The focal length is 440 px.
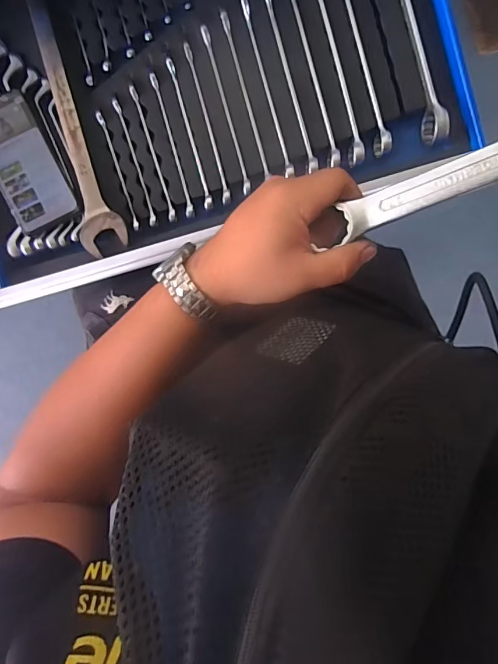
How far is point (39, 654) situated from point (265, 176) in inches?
17.99

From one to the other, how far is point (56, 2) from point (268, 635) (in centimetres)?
60.7

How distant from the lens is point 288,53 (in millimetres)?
472

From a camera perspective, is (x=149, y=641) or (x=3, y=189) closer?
(x=149, y=641)

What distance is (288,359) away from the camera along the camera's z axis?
25.0 centimetres

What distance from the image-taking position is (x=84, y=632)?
201mm

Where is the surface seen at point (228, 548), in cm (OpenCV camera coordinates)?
(-0.9, 7.8, 17.5)

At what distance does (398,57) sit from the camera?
0.483m

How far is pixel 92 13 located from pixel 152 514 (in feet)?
1.783

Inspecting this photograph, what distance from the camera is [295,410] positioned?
0.211 metres

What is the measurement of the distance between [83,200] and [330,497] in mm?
451

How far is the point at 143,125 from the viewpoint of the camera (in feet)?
1.591

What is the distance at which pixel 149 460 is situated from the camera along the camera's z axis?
0.201 metres

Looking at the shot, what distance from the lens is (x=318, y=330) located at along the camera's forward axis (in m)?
0.277

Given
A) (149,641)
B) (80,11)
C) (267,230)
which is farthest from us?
(80,11)

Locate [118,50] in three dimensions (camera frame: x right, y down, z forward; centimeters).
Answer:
(-15.5, -33.5, 46.8)

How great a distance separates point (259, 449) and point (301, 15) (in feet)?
1.627

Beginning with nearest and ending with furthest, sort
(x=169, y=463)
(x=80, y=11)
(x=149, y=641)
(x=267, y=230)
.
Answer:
(x=149, y=641), (x=169, y=463), (x=267, y=230), (x=80, y=11)

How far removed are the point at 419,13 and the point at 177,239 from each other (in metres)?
0.371

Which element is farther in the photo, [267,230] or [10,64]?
[10,64]

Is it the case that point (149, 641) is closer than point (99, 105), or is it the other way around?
point (149, 641)

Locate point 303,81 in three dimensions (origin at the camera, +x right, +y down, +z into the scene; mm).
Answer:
(63, -293, 480)

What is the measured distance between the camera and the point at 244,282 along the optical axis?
0.970 feet
